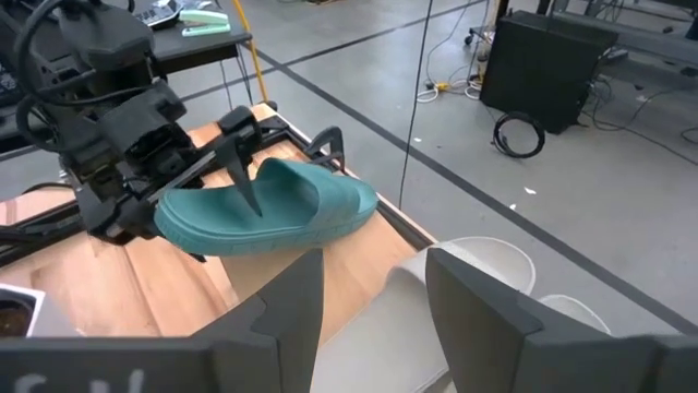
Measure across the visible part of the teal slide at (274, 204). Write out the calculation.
Real size ≈ 24.0 cm
Edges: (154, 219), (374, 192)
Size in the image = sqrt((374 - 154)^2 + (219 - 192)^2) = 222 px
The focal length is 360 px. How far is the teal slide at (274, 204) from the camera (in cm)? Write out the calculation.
Distance from the camera = focal length * real size / size in the image = 360 * 24.0 / 222 = 38.9 cm
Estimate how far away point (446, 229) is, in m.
1.699
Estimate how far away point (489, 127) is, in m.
2.266
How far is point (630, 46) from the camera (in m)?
1.944
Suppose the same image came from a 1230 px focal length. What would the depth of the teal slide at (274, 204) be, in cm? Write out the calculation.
Distance from the camera = focal length * real size / size in the image = 1230 * 24.0 / 222 = 133.0 cm
